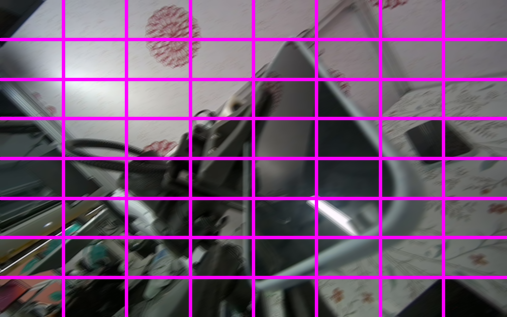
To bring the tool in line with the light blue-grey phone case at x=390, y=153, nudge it right.
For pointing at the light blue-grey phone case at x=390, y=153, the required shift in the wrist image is up.
